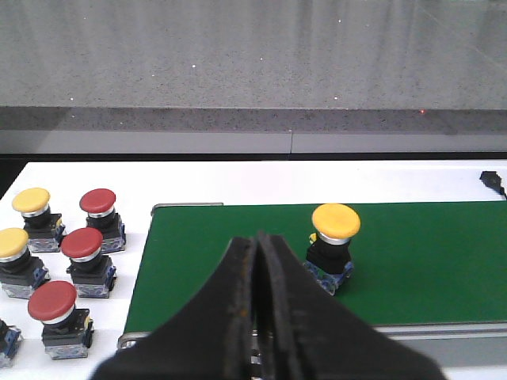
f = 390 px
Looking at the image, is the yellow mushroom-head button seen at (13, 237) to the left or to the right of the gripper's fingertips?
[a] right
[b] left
b
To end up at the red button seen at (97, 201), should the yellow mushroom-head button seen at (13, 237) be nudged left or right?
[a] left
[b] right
b
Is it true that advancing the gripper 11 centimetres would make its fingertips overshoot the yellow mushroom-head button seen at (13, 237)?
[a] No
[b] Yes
a
